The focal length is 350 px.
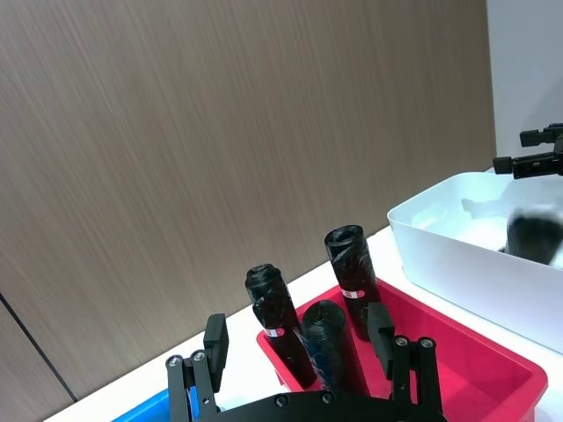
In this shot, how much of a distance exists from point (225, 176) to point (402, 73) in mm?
410

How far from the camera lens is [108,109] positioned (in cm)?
46.3

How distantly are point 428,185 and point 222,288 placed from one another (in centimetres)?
50.0

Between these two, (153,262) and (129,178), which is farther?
(153,262)

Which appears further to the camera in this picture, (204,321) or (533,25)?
(533,25)

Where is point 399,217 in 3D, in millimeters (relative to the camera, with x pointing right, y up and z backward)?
(179, -16, -532)

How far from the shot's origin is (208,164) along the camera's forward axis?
53.8cm

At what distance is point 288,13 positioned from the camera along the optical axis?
551mm

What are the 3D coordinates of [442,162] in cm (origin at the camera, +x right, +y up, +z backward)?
(35.6, 10.1, -77.4)

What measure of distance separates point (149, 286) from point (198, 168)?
0.643 feet

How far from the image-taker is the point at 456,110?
764 mm

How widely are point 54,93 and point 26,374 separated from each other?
1.249ft

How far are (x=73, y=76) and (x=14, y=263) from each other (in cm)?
25.2

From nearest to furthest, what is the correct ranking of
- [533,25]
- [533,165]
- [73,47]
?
[533,165], [73,47], [533,25]

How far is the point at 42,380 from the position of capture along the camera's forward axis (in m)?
0.48

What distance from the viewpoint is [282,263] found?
0.63 m

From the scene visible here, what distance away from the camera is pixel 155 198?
0.51 metres

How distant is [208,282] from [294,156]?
0.26 meters

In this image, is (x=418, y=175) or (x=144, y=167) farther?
(x=418, y=175)

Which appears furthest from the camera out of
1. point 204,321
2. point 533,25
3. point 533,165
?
point 533,25

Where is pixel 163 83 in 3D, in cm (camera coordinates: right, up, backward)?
(-17.0, 17.6, -48.8)

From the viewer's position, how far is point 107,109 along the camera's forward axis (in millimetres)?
462

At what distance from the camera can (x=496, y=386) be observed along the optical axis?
32.4 cm
